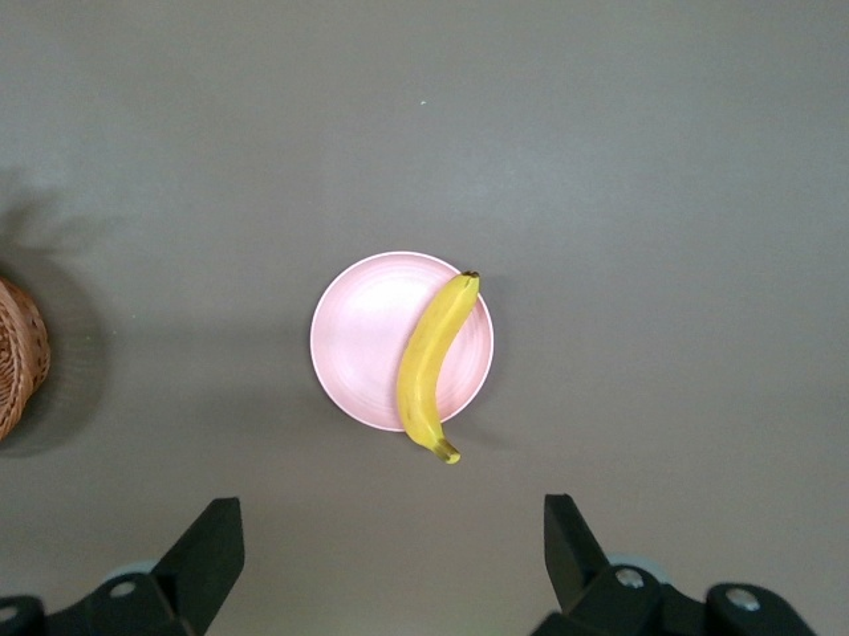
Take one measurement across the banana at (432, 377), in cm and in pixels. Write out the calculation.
Physical span ≈ 16.8 cm
Endpoints: (425, 447), (443, 286)
Span in pixels = √((443 - 425)² + (447 - 286)²) = 162 px
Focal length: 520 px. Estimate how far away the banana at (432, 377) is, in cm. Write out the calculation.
Distance from the camera = focal length × physical span / span in pixels = 520 × 16.8 / 162 = 53.9 cm
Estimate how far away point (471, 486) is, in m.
0.600
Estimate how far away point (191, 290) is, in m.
0.568
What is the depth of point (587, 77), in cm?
53.9
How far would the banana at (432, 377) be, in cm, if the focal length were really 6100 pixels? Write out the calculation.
Distance from the camera = focal length × physical span / span in pixels = 6100 × 16.8 / 162 = 632.6 cm
